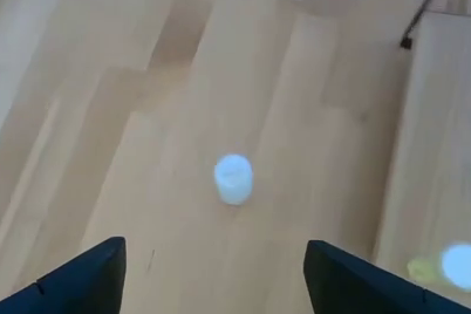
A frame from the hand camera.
**Turned upside down, would this picture show the pale round cap seen at (x=466, y=268) on the gripper's right?
A) no
B) yes**
A

**In an image editor, if I drag the pale round cap seen at (x=466, y=268) horizontally until it overlaps the gripper, which direction, right or left, do I drag?
A) left
B) right**
A

